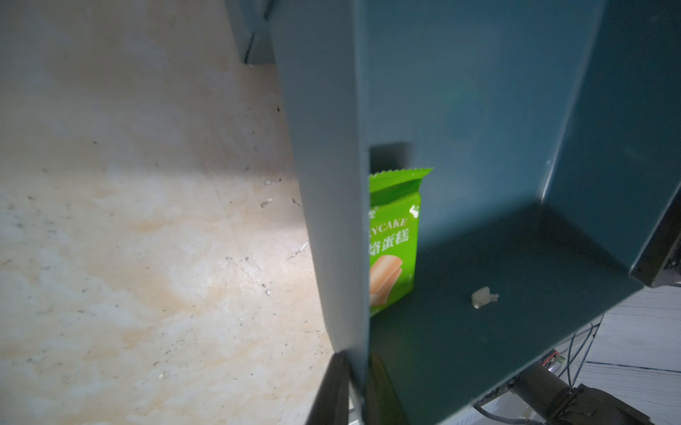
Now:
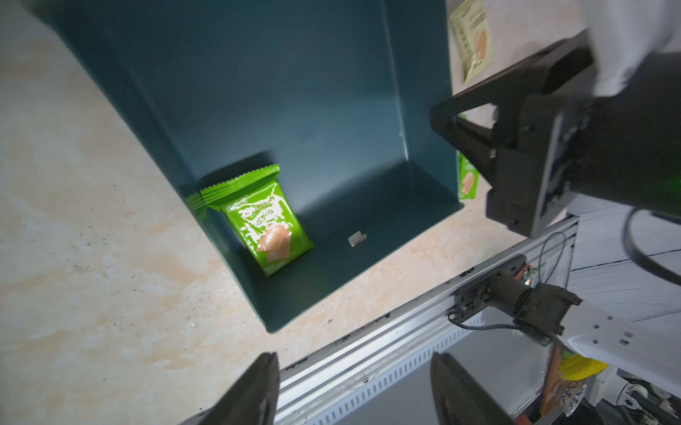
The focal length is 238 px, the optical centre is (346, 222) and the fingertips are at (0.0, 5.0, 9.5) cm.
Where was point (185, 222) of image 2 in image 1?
[191, 224]
